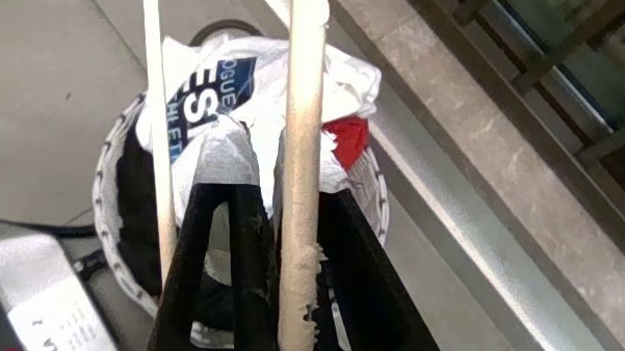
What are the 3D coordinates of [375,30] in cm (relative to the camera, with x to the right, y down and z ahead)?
(9.0, -21.8, 103.9)

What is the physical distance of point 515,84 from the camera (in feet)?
3.24

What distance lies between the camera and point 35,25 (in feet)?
3.99

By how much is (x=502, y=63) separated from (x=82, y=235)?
0.70 meters

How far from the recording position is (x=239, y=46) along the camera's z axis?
818mm

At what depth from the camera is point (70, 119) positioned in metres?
1.17

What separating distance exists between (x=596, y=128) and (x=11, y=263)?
0.81 m

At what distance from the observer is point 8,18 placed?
3.958ft

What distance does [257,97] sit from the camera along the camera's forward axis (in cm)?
77.4

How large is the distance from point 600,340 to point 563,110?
1.042 feet

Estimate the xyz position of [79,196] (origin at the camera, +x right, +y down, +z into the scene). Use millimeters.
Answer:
(-406, 37, 1132)

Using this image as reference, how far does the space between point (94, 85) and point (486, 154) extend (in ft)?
2.26

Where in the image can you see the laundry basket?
(371, 203)

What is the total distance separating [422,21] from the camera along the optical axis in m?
1.05

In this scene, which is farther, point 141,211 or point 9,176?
point 9,176

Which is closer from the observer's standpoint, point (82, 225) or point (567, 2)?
point (567, 2)

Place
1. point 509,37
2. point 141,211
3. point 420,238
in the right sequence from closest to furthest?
1. point 141,211
2. point 509,37
3. point 420,238

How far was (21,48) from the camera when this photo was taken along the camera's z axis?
3.912 ft
